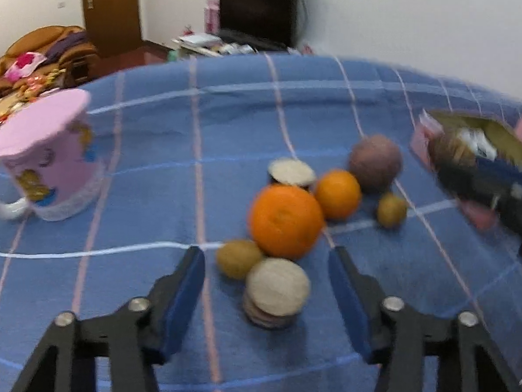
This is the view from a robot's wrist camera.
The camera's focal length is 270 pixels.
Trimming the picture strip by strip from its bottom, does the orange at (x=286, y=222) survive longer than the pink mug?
No
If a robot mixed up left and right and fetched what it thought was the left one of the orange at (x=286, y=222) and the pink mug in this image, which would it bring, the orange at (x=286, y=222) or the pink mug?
The orange
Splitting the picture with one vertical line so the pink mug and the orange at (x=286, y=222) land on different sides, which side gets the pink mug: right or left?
Left
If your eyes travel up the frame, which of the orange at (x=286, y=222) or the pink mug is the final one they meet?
The pink mug
